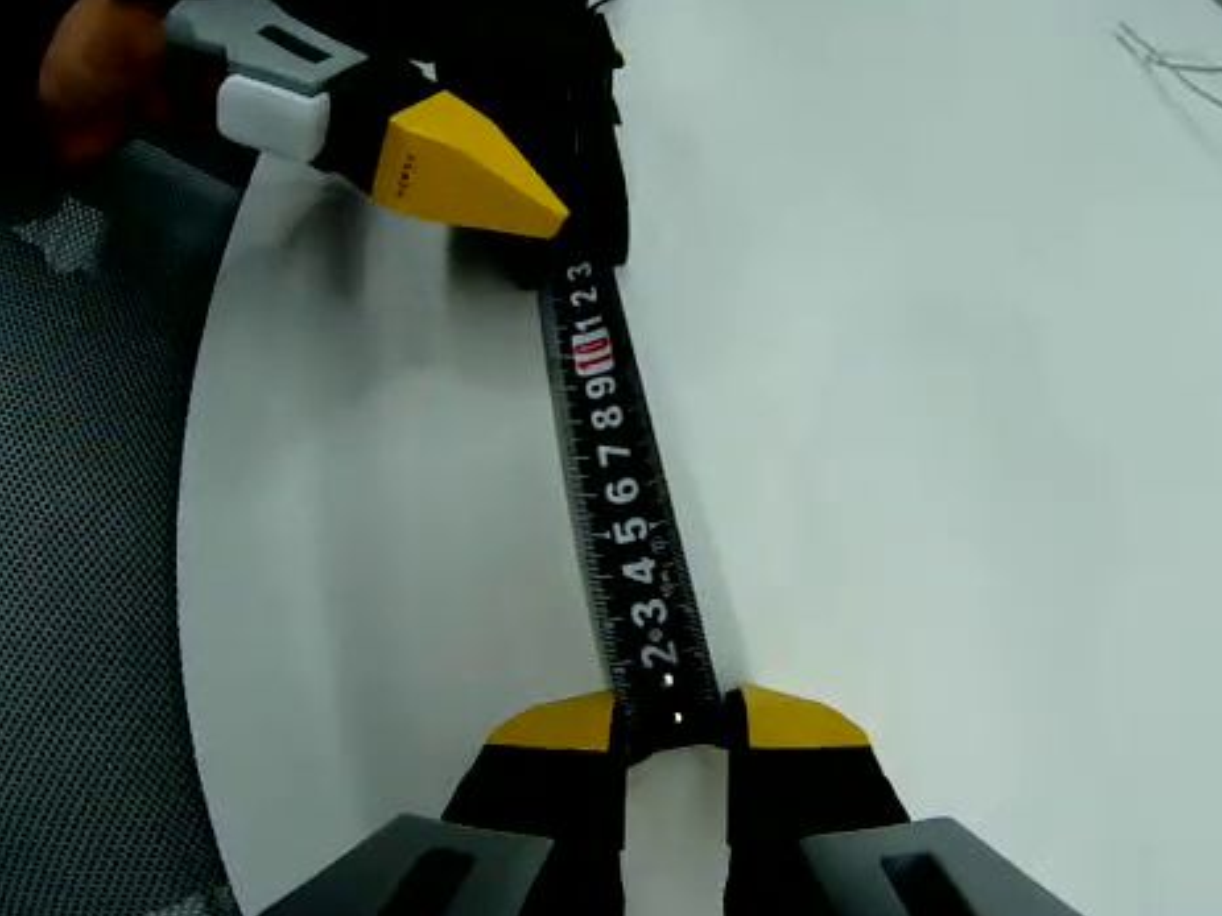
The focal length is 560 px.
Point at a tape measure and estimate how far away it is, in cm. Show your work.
Location: (634, 571)
Opposite edges: (574, 519), (669, 495)
Apparent size = sqrt((669 - 574)^2 + (519 - 495)^2) = 98 px
Real size ≈ 2.1 cm
Depth = focal length * real size / apparent size = 560 * 2.1 / 98 = 12.0 cm
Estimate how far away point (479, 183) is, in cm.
12.2
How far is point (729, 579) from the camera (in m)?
0.132
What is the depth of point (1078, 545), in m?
0.126
